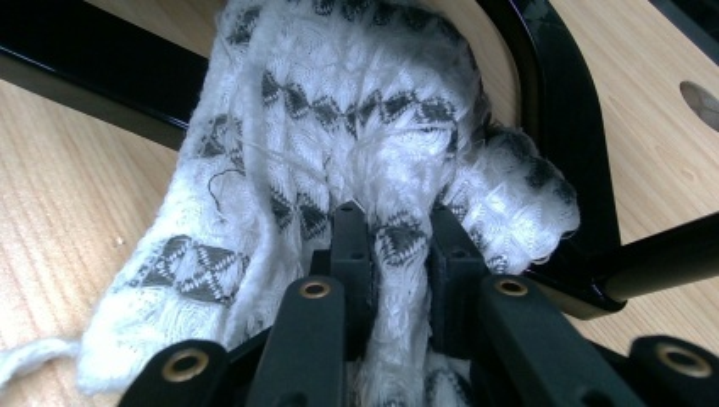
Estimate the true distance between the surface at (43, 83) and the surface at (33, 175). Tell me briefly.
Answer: Around 0.027 m, point to point.
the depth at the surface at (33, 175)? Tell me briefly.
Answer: The surface at (33, 175) sits about 0.094 m away.
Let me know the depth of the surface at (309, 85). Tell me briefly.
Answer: I'd estimate 0.100 m.
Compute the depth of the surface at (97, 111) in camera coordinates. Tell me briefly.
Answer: About 0.105 m from the camera.
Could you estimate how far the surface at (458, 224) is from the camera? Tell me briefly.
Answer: 0.087 m from the camera.
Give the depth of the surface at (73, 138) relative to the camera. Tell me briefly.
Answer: Maybe 0.101 m.
